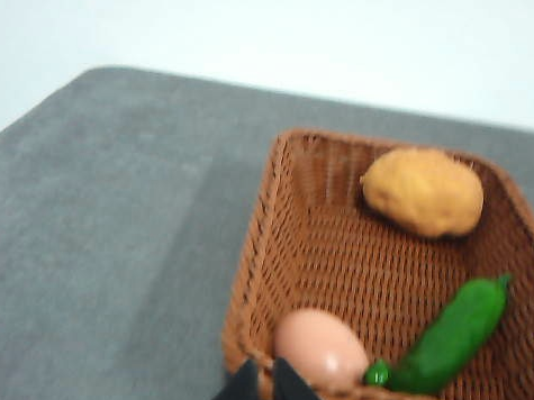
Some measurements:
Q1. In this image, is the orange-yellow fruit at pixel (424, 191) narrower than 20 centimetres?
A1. yes

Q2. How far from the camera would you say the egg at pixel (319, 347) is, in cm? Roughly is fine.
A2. It's roughly 25 centimetres from the lens.

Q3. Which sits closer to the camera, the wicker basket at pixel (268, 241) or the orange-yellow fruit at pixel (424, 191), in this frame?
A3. I'd say the wicker basket.

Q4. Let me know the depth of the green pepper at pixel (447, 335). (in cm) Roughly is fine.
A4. The camera is 29 centimetres from the green pepper at pixel (447, 335).

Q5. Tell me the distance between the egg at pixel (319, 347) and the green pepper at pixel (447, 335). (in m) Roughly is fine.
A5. About 0.08 metres apart.

